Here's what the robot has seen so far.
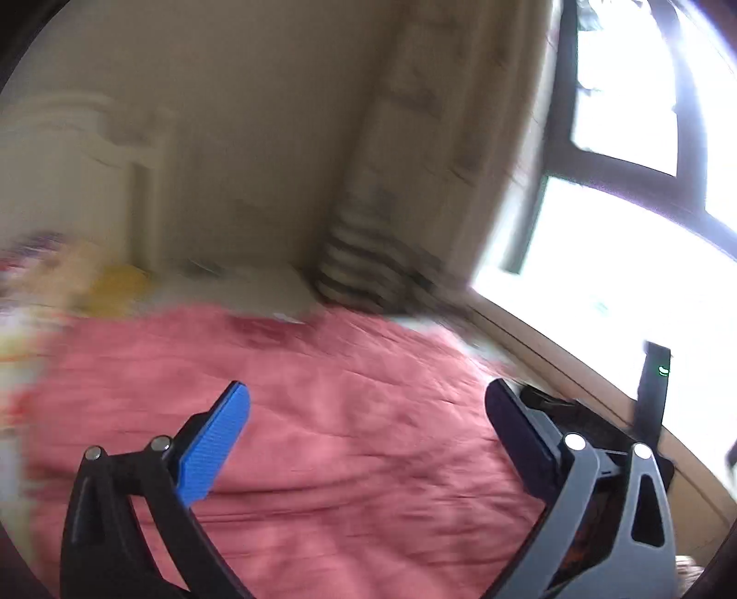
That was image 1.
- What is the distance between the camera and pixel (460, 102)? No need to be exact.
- 58 cm
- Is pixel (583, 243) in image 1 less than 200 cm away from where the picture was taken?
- yep
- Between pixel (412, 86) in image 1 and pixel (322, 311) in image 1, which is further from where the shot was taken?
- pixel (412, 86) in image 1
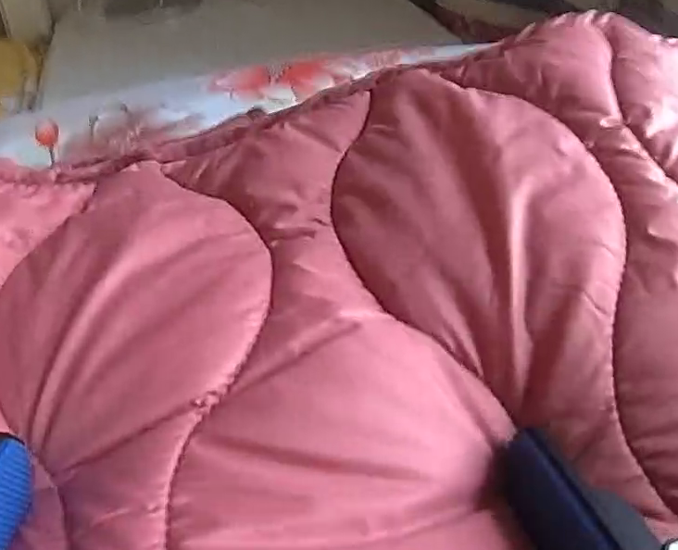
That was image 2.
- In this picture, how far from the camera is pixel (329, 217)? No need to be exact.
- 15 cm
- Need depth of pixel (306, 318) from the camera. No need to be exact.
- 13 cm
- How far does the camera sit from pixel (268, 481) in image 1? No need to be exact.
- 18 cm
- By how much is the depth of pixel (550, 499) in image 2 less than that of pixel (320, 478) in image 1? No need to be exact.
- 10 cm
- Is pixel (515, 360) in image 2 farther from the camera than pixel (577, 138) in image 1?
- nope
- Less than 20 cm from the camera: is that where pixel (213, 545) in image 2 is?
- yep
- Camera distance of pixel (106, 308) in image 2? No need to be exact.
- 13 cm
